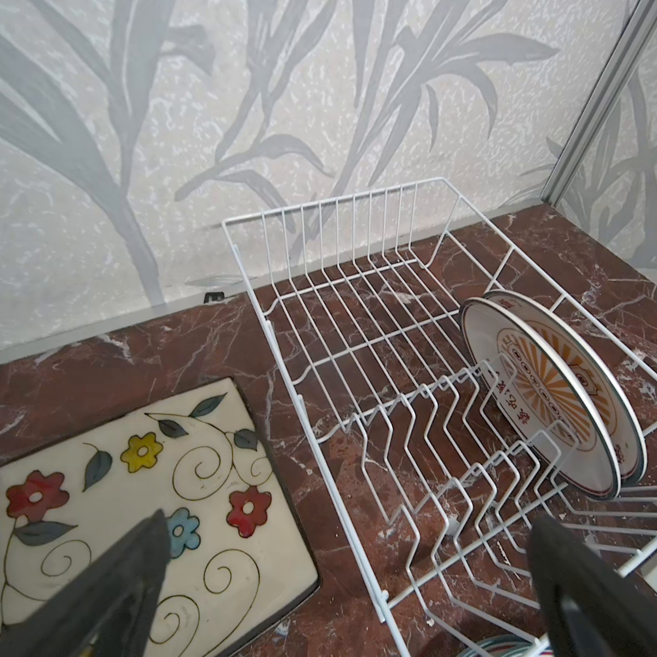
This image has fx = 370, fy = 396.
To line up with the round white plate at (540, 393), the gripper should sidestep right.
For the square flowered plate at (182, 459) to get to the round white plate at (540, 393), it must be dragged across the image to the right.
